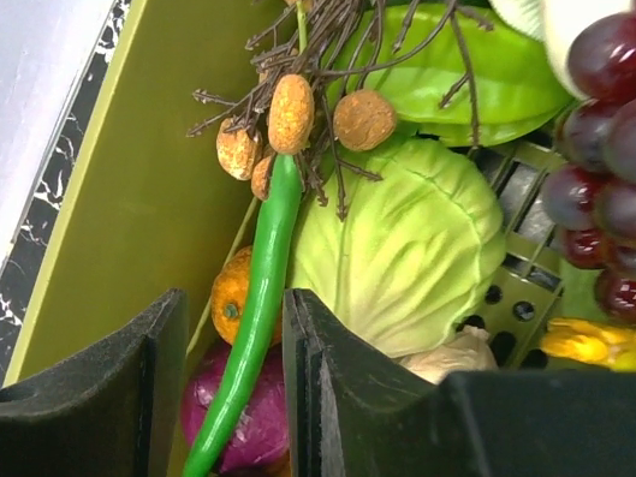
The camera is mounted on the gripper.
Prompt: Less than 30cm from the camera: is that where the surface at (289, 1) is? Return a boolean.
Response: true

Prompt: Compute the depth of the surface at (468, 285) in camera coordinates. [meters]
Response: 0.208

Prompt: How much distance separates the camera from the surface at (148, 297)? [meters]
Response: 0.237

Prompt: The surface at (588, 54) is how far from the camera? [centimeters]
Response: 13.0

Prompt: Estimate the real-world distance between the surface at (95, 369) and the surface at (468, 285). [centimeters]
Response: 15.6

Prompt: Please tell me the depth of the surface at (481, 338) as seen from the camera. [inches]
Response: 10.2

